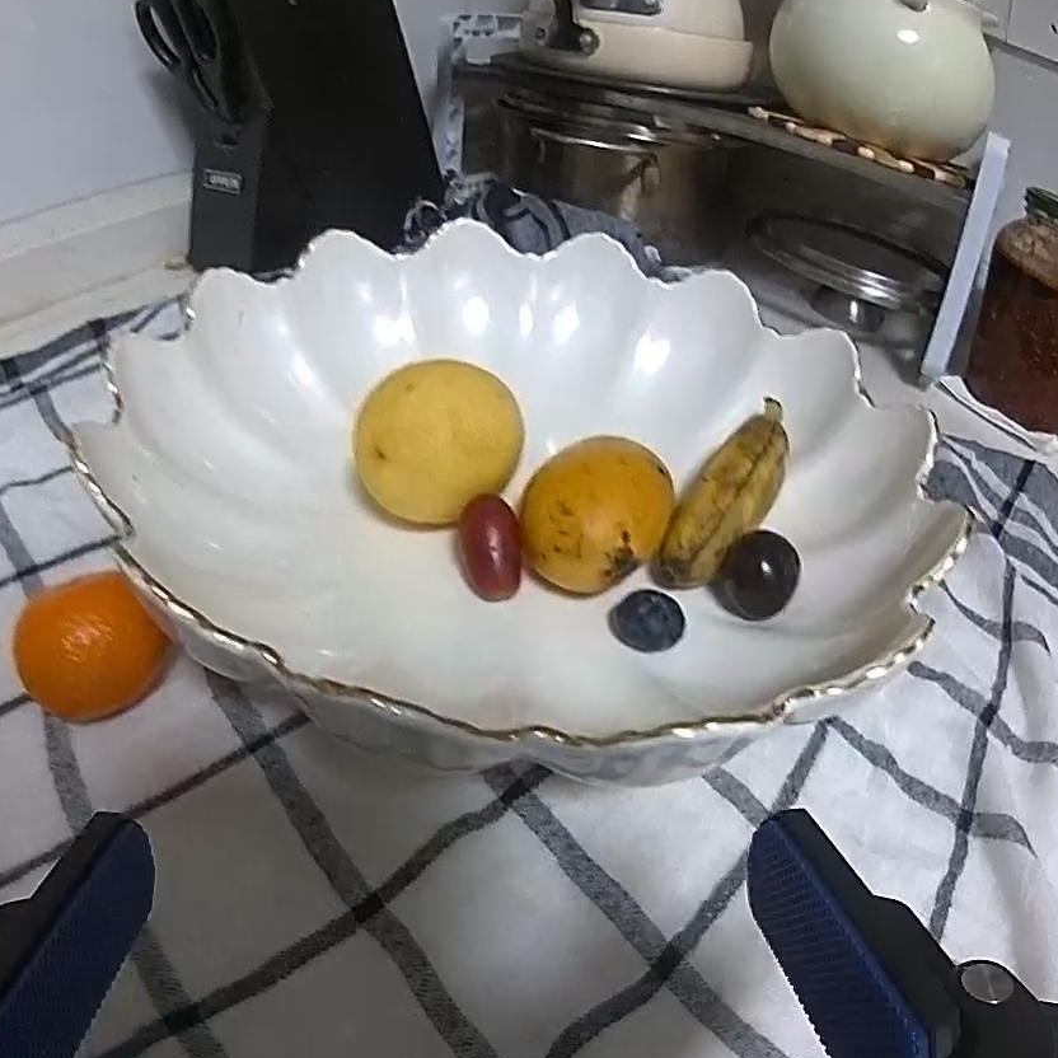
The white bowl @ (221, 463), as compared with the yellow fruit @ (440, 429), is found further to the left in the image.
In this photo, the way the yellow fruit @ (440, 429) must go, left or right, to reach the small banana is right.
